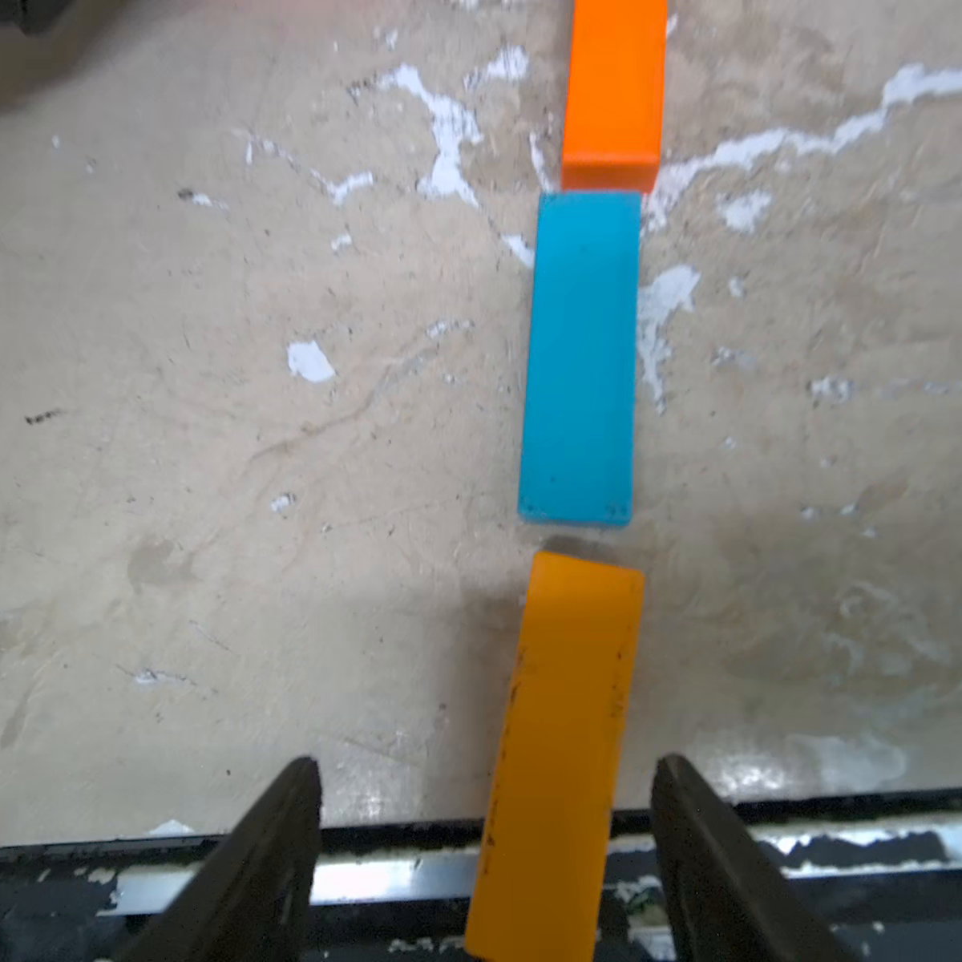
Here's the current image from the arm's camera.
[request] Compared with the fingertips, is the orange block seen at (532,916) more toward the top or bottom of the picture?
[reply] Bottom
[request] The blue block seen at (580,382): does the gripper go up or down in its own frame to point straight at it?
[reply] Up
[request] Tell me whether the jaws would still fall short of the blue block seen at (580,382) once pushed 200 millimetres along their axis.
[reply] No
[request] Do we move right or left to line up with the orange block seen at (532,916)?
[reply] Right
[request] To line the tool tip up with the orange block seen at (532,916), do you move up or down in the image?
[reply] Down
